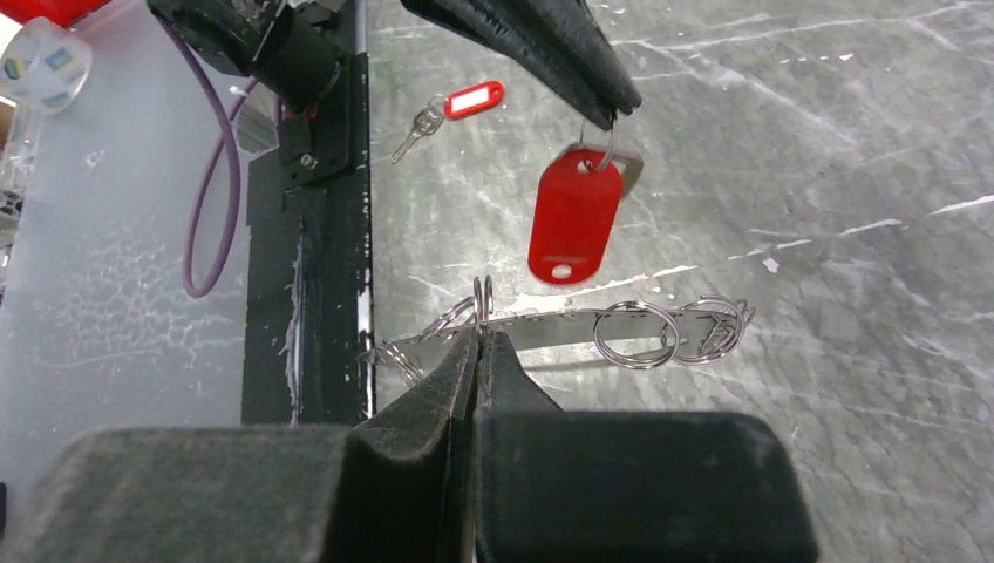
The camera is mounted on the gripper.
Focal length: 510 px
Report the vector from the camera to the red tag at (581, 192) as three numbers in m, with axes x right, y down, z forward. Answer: (0.019, -0.022, 0.131)
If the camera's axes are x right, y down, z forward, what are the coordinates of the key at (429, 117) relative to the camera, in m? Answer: (-0.059, -0.125, 0.393)
